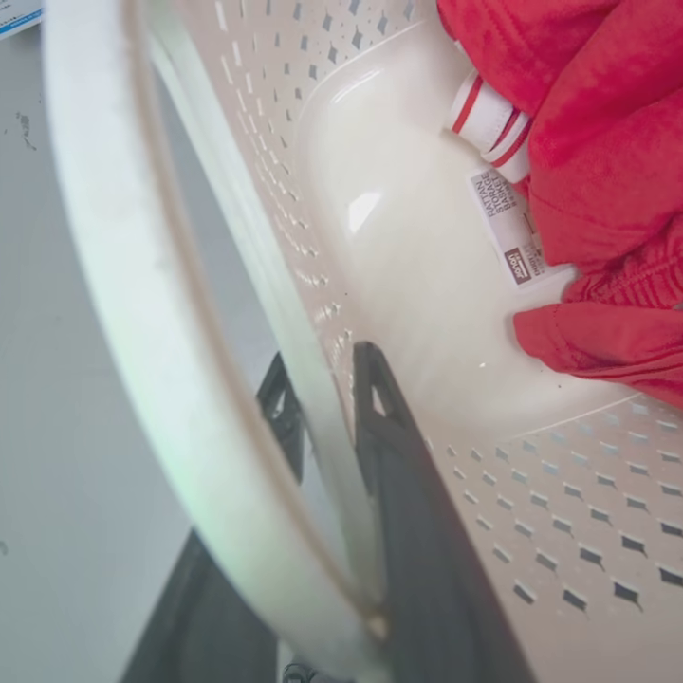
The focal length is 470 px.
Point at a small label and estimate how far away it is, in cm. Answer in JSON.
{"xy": [502, 205], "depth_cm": 24.8}
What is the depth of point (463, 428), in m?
0.24
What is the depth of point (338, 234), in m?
0.26
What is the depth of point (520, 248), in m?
0.25
